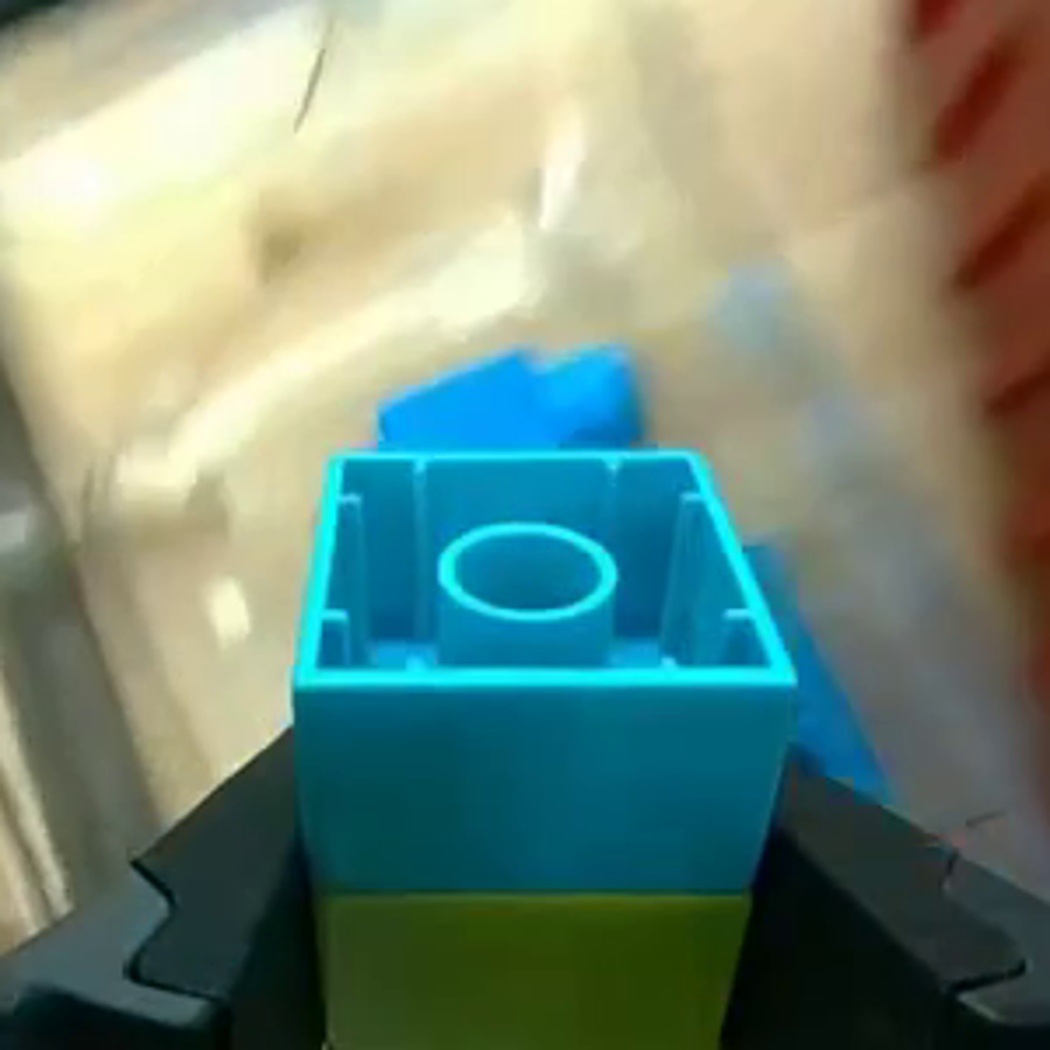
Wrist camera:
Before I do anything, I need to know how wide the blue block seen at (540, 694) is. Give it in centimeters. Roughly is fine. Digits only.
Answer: 3
